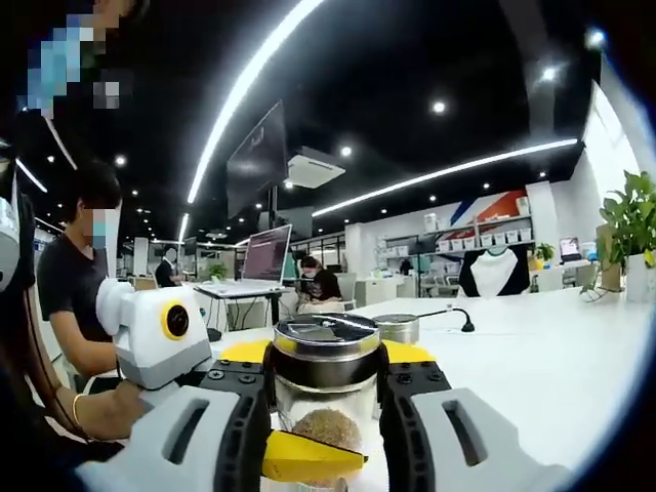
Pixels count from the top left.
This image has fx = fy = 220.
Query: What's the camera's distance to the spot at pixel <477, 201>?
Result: 14.4 feet
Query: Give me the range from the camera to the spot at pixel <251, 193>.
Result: 2.9 feet
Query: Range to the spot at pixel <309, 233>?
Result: 6.9 feet
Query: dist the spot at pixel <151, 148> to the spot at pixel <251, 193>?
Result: 10.9 feet
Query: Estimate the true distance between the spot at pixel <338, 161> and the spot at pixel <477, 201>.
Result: 12.2 feet
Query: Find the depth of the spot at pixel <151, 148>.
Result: 8.0 feet
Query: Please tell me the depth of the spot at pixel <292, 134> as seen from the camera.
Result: 9.6 feet
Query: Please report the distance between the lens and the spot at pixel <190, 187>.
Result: 13.0 feet
